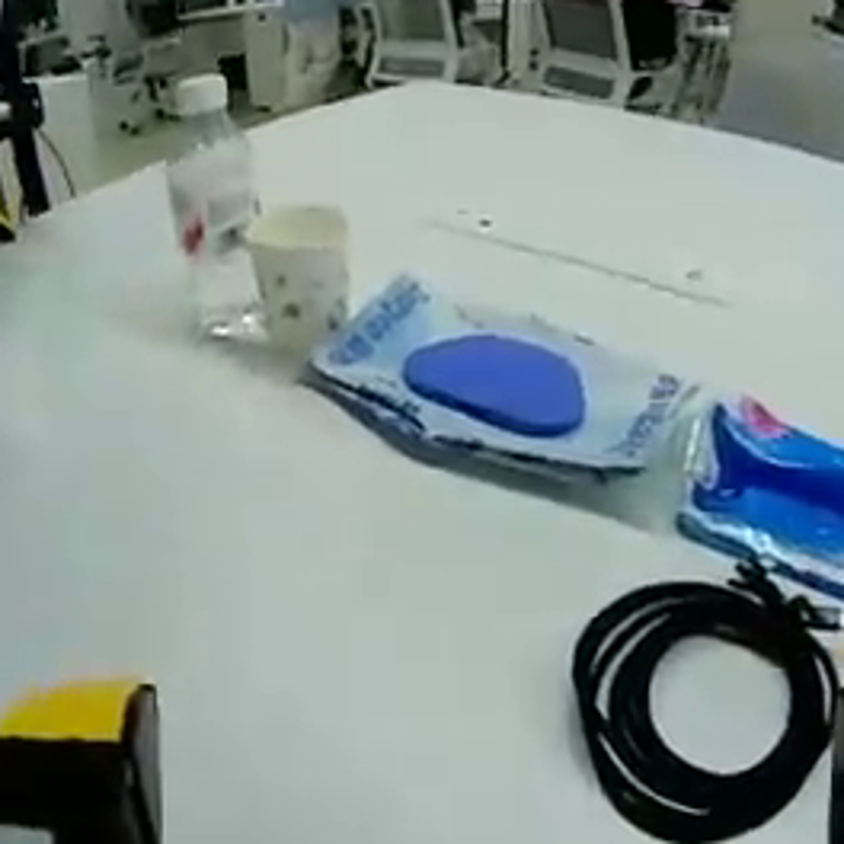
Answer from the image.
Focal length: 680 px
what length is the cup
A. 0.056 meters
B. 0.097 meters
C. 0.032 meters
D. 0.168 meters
B. 0.097 meters
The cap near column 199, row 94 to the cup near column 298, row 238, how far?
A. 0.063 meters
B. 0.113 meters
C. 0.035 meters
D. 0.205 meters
B. 0.113 meters
